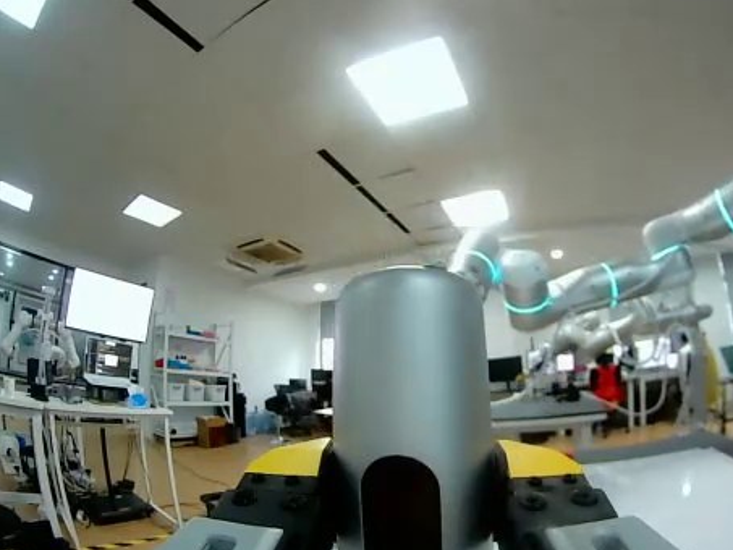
Prompt: I need to know which of pixel (x=586, y=63) and pixel (x=690, y=313) is farther from the camera.
Response: pixel (x=586, y=63)

Prompt: I need to know which of pixel (x=363, y=217) and pixel (x=525, y=484) is farther from the camera.
Response: pixel (x=363, y=217)

Prompt: I need to know which of pixel (x=321, y=165) and pixel (x=240, y=364) is farther from the camera.
Response: pixel (x=240, y=364)

Prompt: What distance separates pixel (x=240, y=364) from pixel (x=321, y=165) (cm)?
Response: 367 centimeters

Prompt: What's the depth to pixel (x=261, y=105) (cm)?
Response: 209 centimeters

Prompt: Between pixel (x=261, y=105) and pixel (x=363, y=217), what's the distance (cm)?
Response: 182 centimeters

